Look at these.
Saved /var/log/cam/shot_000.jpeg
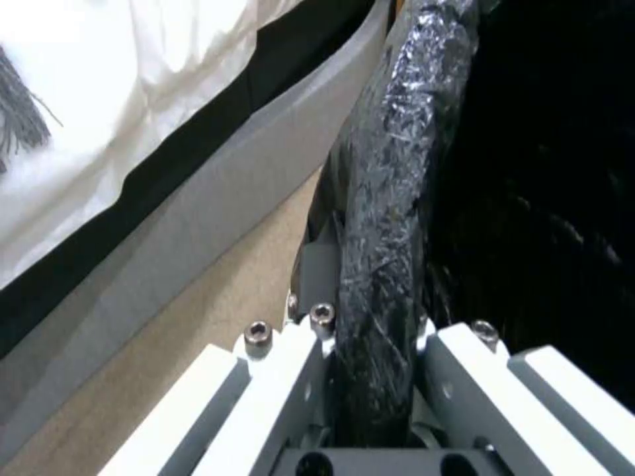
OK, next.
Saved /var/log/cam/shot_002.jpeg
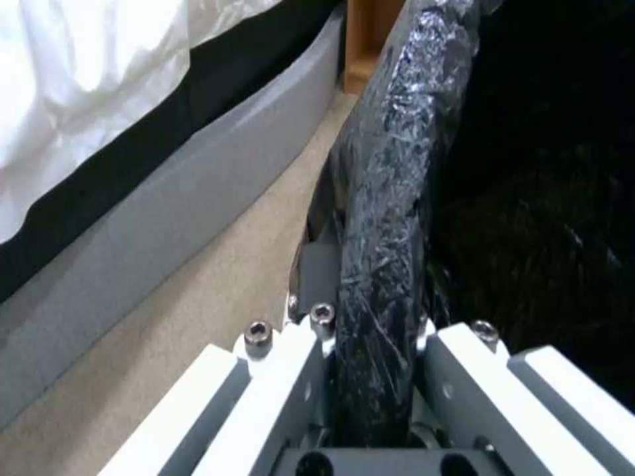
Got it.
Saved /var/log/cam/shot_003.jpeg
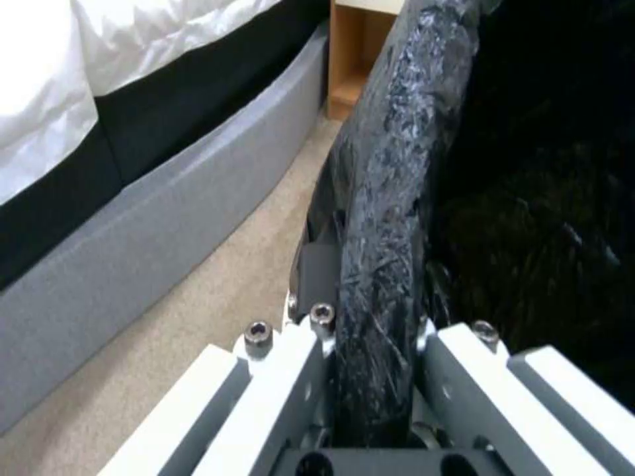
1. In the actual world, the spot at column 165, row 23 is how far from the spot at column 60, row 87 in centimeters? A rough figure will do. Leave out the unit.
18
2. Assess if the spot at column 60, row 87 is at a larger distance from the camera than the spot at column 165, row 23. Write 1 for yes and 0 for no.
0
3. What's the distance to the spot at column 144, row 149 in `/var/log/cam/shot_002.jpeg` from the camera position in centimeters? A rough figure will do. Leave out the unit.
55
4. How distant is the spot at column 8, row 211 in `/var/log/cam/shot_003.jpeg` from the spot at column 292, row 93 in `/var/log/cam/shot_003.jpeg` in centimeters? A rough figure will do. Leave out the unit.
61
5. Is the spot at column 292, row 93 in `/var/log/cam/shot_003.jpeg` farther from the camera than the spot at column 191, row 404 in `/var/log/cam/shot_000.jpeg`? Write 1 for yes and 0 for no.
1
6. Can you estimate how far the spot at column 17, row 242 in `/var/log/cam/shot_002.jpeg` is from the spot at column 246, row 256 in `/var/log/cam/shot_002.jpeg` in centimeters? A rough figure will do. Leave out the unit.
39
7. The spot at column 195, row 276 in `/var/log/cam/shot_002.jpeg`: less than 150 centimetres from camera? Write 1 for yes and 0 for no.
1
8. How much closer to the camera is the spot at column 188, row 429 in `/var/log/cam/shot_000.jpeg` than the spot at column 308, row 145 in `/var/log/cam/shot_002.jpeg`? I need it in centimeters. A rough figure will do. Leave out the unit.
92
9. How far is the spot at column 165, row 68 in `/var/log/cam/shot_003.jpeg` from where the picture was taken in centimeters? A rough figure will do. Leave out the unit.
55
